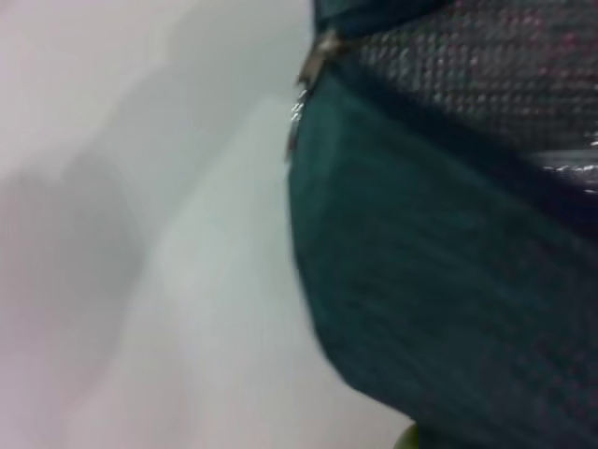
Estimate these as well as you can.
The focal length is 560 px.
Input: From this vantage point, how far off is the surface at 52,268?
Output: Close to 29.1 centimetres.
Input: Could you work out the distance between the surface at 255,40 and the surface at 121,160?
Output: They're about 9.9 centimetres apart.
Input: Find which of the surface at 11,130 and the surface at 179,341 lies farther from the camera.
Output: the surface at 11,130
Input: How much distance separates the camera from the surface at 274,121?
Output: Estimated at 29.2 centimetres.
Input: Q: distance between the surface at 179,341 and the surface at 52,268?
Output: approx 8.3 centimetres
